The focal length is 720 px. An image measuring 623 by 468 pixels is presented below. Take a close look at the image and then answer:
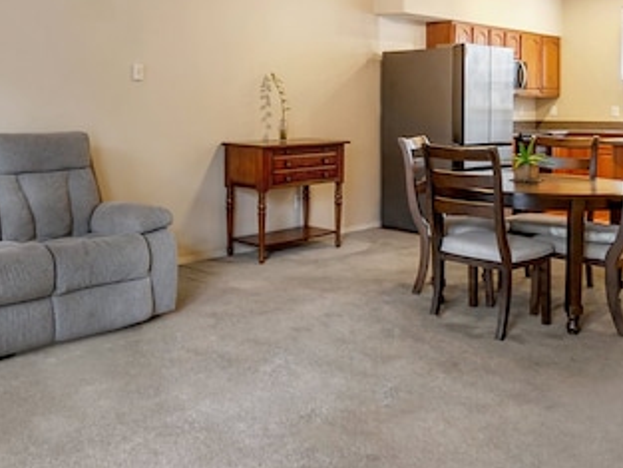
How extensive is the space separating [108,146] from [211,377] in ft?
6.56

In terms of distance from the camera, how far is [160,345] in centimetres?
341

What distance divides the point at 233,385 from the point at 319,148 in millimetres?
2718

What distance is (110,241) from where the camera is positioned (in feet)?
11.5

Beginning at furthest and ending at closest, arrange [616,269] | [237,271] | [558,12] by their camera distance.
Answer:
[558,12] > [237,271] > [616,269]

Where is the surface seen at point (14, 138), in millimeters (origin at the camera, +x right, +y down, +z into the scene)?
(-1632, -515, 3714)

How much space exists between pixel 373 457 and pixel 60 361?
145 cm

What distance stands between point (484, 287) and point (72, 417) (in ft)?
8.67

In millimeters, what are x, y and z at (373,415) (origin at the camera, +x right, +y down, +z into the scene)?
(206, 651, 2815)

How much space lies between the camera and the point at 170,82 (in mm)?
4777

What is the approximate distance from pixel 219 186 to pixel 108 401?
2.69m

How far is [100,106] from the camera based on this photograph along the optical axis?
4358 mm

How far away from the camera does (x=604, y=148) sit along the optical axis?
19.6 feet

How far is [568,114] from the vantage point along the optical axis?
8.75 meters

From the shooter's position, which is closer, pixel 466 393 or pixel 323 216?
pixel 466 393

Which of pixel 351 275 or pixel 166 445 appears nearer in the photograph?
pixel 166 445

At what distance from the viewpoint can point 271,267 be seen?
16.4 feet

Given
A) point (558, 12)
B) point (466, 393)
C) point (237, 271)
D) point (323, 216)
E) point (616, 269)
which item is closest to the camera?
point (466, 393)

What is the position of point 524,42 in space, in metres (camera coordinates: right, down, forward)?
(2.22, -2.05, 7.86)

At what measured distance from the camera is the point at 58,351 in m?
3.24

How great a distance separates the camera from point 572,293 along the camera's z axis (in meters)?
3.88

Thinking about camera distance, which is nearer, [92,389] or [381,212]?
[92,389]

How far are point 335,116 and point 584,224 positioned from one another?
2768 mm
